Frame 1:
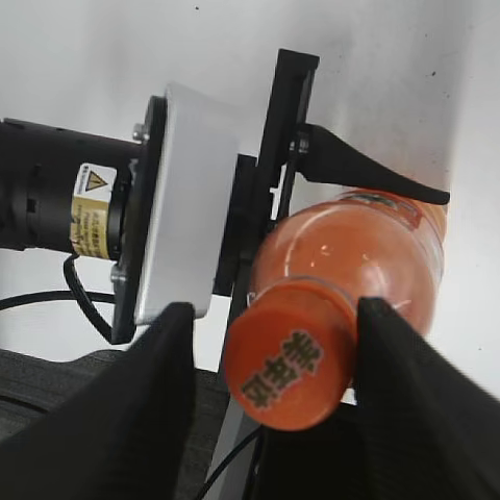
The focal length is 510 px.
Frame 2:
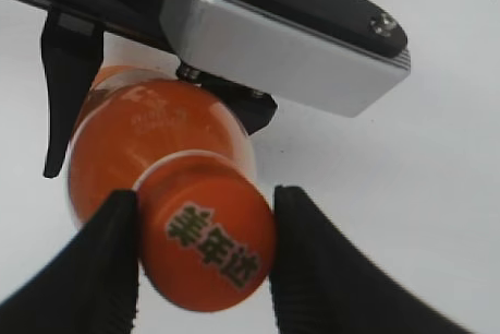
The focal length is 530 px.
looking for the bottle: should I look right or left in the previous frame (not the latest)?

right

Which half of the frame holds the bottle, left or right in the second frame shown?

left

